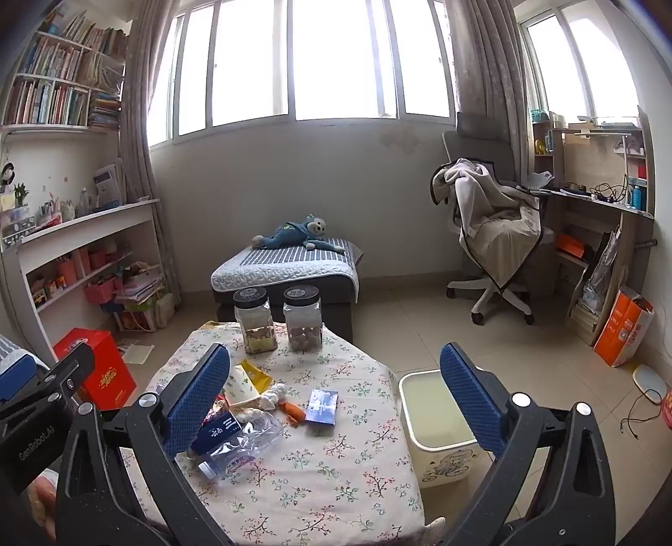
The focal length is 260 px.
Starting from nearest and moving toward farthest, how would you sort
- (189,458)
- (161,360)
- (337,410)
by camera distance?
(189,458) < (337,410) < (161,360)

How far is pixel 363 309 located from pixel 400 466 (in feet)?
3.570

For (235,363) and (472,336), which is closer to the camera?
(235,363)

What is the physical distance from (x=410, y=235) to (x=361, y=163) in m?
0.528

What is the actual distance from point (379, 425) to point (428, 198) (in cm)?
136.9

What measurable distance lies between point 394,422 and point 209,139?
1.604m

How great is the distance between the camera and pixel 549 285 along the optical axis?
1.325 metres

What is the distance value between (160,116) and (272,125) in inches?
32.28

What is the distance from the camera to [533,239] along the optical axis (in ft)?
2.948

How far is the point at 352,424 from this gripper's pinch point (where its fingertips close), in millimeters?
405

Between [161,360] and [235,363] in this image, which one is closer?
[235,363]

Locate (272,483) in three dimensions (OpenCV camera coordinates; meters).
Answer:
(-0.106, 0.345, 0.317)

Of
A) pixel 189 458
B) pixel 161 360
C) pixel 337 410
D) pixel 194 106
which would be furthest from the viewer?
pixel 194 106

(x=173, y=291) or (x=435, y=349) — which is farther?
(x=173, y=291)

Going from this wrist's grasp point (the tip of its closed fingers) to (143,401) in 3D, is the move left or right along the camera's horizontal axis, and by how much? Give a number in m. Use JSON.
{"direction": "left", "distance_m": 0.067}

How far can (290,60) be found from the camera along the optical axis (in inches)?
43.99

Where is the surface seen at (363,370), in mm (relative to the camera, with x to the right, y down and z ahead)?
(65, 230, 595)

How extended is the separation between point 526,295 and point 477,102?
4.157 feet

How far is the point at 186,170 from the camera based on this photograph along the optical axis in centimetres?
129.0

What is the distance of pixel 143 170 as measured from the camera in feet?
3.678

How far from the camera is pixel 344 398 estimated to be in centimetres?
51.1

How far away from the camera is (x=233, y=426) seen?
37.7 centimetres

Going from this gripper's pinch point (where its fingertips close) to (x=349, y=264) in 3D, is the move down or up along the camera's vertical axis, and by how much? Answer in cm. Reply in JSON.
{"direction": "up", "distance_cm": 7.7}

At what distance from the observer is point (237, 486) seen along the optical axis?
0.303 meters

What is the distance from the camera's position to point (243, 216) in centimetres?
142.8

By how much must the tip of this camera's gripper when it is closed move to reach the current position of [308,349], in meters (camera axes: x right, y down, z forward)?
(-0.076, 0.165, 0.552)

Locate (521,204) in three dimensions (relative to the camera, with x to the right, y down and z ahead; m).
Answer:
(0.951, -0.360, 1.047)
